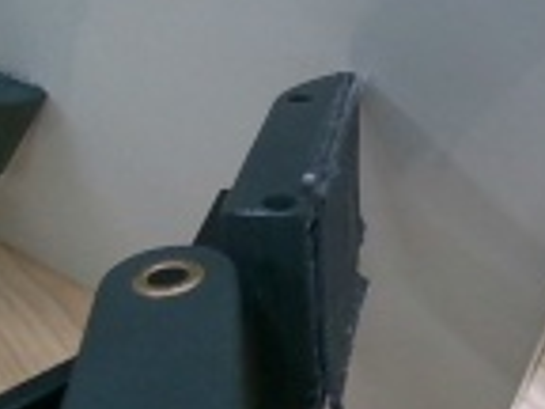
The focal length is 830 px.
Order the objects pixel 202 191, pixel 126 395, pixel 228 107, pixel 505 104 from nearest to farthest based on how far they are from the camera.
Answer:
1. pixel 126 395
2. pixel 505 104
3. pixel 228 107
4. pixel 202 191

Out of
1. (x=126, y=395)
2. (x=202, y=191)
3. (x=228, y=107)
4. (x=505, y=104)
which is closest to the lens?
(x=126, y=395)

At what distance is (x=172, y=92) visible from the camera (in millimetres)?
119

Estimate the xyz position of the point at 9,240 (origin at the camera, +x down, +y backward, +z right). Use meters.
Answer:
(0.007, -0.191, -0.055)

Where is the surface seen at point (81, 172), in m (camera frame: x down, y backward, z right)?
(-0.006, -0.157, -0.033)

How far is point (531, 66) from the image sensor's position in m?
0.083

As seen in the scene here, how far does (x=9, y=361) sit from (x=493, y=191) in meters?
0.115

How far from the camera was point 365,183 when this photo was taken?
104 mm

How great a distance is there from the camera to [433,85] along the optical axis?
9.0 cm

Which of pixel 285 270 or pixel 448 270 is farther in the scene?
pixel 448 270

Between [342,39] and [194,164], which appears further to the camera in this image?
[194,164]

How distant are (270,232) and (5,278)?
129 millimetres

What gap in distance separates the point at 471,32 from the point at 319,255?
0.100ft

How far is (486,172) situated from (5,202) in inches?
4.65

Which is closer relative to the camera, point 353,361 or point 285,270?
point 285,270

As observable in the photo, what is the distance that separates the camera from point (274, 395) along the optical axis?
0.250 feet

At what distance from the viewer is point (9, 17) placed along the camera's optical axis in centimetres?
13.8

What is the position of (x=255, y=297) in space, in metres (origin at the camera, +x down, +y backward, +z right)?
(0.008, -0.074, -0.001)

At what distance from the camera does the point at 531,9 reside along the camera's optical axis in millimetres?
80

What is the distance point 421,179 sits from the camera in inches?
3.86

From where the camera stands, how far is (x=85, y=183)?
159mm

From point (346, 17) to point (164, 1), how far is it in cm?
2.6
